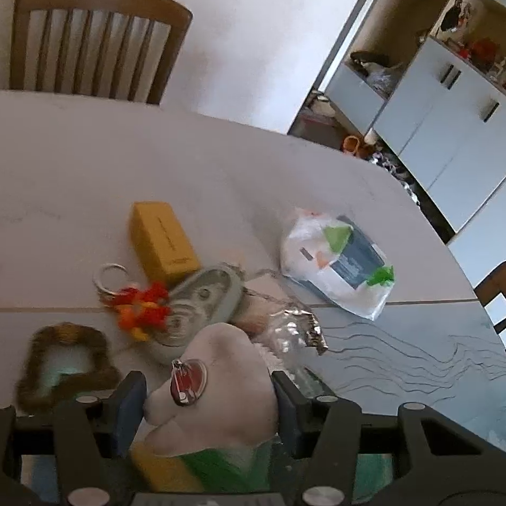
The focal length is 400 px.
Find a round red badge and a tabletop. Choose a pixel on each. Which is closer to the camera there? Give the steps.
Round red badge: pixel (189, 382), depth ≈ 13.0 cm
Tabletop: pixel (40, 185), depth ≈ 32.5 cm
Compare the depths: 13.0 < 32.5
Closer: round red badge
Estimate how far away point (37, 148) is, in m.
0.353
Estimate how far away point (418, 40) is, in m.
1.916
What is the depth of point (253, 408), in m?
0.121
